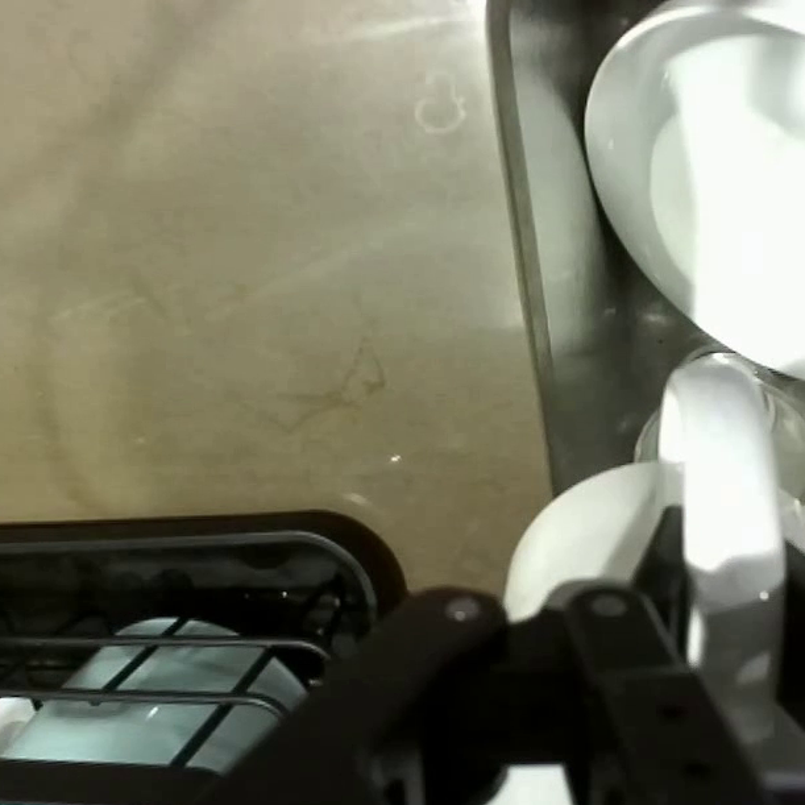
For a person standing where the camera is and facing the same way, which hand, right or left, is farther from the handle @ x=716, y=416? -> Left.
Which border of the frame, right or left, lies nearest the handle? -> Right.
